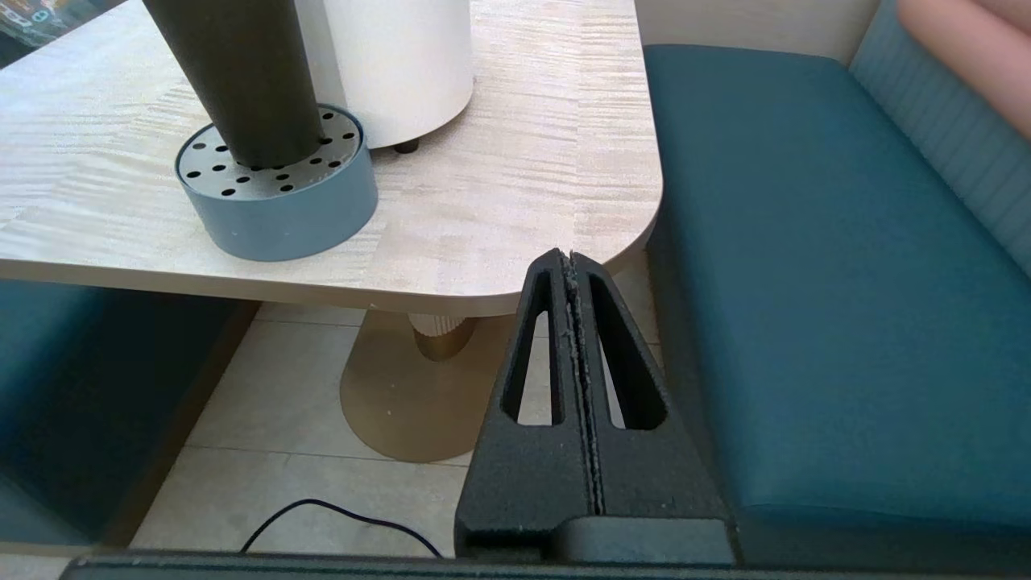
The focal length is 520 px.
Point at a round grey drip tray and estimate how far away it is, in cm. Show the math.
Location: (280, 212)
Opposite edges: (192, 202), (371, 170)
Size in pixels = √((371 - 192)² + (202 - 170)²) = 182 px
True size ≈ 11.2 cm
Depth = focal length · true size / size in pixels = 520 · 11.2 / 182 = 32.0 cm
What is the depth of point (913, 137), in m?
1.073
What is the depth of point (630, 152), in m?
0.431
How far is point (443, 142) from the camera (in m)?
0.441
